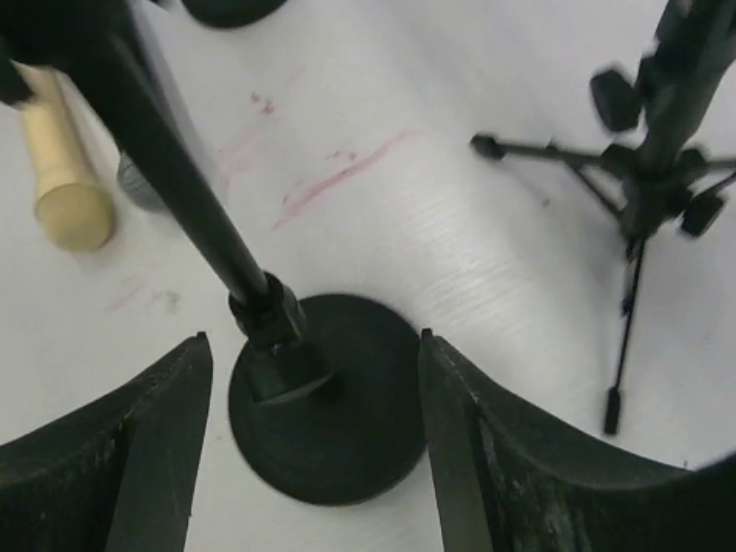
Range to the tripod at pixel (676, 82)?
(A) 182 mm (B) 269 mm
A
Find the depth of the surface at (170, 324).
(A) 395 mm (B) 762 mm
A
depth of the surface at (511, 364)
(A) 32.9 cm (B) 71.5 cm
A
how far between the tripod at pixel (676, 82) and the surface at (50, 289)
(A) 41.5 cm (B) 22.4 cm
A
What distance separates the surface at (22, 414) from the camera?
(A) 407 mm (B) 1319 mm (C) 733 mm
A
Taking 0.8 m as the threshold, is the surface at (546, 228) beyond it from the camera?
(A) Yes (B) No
B
